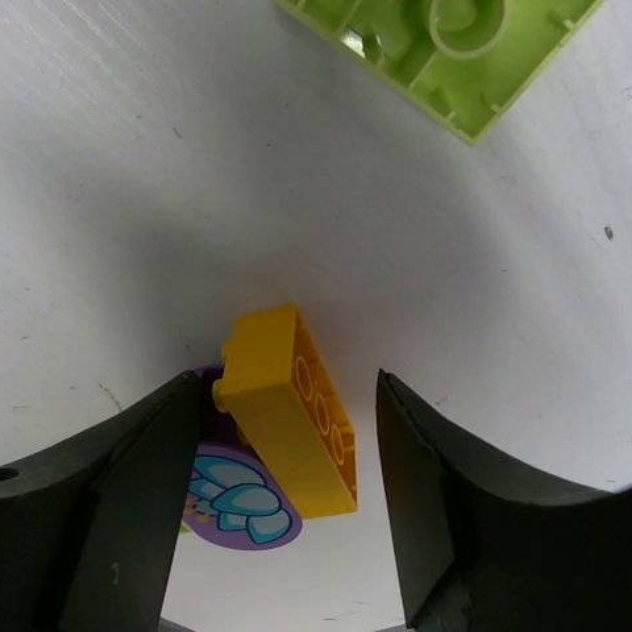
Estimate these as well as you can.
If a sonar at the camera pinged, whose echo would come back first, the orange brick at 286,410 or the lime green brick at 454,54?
The lime green brick.
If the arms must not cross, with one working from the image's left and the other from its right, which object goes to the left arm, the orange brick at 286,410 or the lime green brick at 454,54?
The orange brick.
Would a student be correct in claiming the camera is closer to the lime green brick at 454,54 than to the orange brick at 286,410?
Yes.
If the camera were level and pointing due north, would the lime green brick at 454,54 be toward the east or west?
East.
